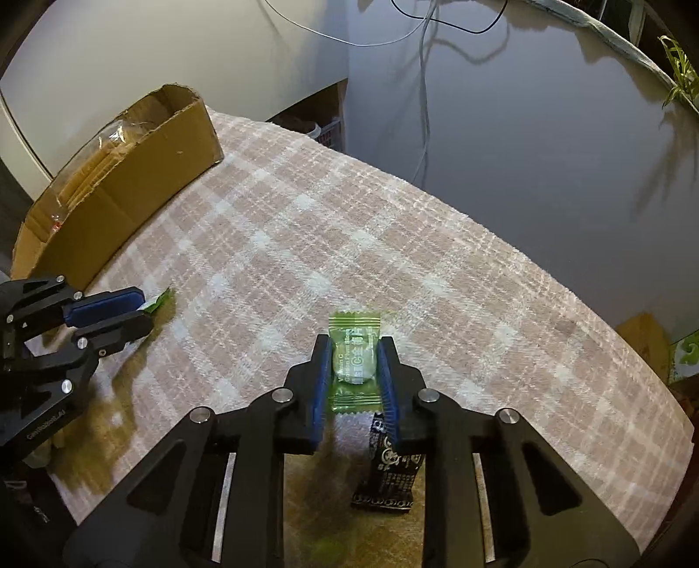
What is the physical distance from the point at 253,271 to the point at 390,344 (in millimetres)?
89

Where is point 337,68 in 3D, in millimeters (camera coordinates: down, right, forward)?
(-481, -31, 488)

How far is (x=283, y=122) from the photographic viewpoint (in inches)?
23.80

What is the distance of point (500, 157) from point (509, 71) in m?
0.190

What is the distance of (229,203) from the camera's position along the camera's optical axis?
0.176m

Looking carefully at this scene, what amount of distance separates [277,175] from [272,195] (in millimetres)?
20

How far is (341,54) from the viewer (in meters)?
0.461

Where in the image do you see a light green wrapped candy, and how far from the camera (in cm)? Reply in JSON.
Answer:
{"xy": [355, 362], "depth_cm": 11.5}

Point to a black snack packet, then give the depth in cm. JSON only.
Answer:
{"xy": [388, 471], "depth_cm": 9.2}

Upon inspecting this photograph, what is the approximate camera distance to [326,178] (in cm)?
18.0

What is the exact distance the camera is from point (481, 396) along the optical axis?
0.370 feet

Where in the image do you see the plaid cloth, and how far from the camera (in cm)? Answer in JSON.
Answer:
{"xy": [349, 227], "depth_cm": 16.0}

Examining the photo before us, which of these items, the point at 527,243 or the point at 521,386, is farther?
the point at 527,243

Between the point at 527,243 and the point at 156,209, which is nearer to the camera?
the point at 156,209

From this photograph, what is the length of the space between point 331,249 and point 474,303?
0.086 metres

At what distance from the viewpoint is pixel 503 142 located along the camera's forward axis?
1.381 feet

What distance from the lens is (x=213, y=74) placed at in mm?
297

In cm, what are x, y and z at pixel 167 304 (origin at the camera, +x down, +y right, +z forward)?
(1.8, -11.6, 14.2)

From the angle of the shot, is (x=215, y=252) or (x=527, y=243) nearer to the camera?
(x=215, y=252)

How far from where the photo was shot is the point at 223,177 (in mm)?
190
